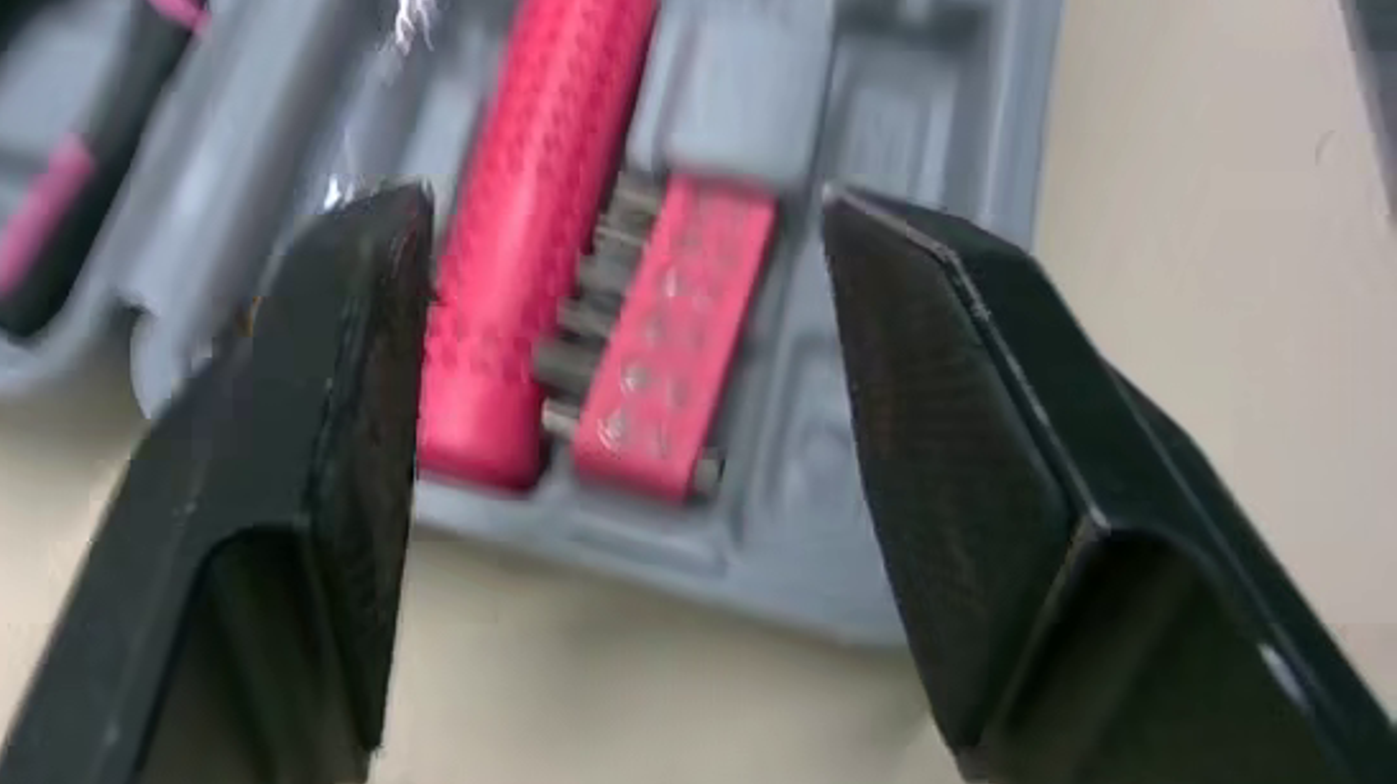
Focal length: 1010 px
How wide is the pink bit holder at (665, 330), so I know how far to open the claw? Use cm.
Approximately 1.7cm.
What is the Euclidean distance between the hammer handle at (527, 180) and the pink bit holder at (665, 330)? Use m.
Approximately 0.034m.
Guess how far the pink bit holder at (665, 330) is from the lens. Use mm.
Approximately 147mm.
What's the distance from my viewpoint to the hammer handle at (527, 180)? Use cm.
Approximately 16.1cm.
